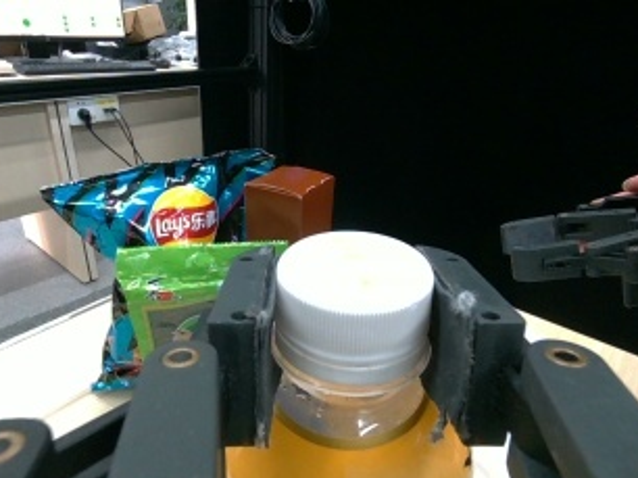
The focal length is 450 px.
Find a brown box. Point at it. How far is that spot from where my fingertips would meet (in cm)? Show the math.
Where the fingertips would meet: at (346, 281), depth ≈ 11.4 cm
Brown box: at (288, 195), depth ≈ 31.8 cm
Forward = object depth - fingertip depth = 31.8 - 11.4 = 20.4 cm
Right of the fingertips ≈ -2.3 cm
Down from the fingertips ≈ -4.7 cm
Straight-line distance = √(forward² + right² + down²) = √(20.4² + (-2.3)² + (-4.7)²) = 21.1 cm
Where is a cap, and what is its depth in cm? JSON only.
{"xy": [355, 278], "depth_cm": 8.9}
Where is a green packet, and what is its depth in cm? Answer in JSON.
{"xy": [172, 276], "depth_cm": 31.1}
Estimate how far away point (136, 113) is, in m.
1.610
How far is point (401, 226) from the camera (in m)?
1.342
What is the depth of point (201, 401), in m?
0.060
